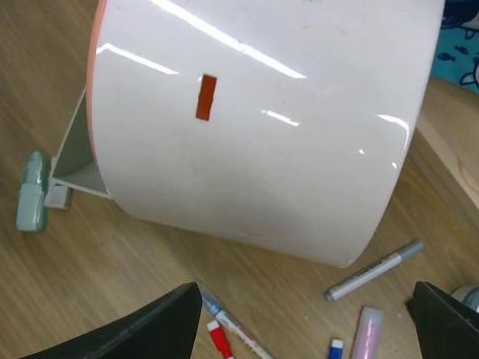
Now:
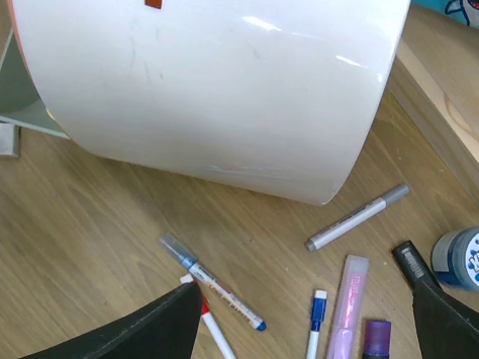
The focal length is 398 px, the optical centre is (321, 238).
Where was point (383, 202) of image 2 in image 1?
[399, 257]
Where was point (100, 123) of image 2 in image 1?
[150, 202]
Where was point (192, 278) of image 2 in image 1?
[218, 324]
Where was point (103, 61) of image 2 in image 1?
[158, 158]
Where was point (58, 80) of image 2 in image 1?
[119, 171]
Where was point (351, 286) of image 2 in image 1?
[366, 337]
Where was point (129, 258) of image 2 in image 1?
hidden
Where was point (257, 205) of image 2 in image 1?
[280, 257]
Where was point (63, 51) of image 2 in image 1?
[126, 150]
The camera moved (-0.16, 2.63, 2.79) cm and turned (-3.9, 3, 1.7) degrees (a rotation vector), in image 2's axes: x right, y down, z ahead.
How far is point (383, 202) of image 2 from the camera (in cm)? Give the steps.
Match in image 1: (399, 257)
Lens distortion: small
Corrected for the turn = (399, 257) rotated by (3.9, -3, -1.7) degrees = (378, 228)
Disparity in y = 228 - 202 = 26 px
Pixels from centre = 228 - 238 = -10 px
Depth = (focal length × move down - pixels from centre × move ahead) / disparity = (398 × 2.63 - (-10) × 2.79) / 26 = (1046.74 - (-27.9)) / 26 = 1074.64 / 26 = 41.3 cm
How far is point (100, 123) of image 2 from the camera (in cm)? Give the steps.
Match in image 1: (150, 202)
Lens distortion: small
Corrected for the turn = (150, 202) rotated by (3.9, -3, -1.7) degrees = (122, 179)
Disparity in y = 179 - 123 = 56 px
Pixels from centre = 179 - 238 = -59 px
Depth = (focal length × move down - pixels from centre × move ahead) / disparity = (398 × 2.63 - (-59) × 2.79) / 56 = (1046.74 - (-164.61)) / 56 = 1211.35 / 56 = 21.6 cm
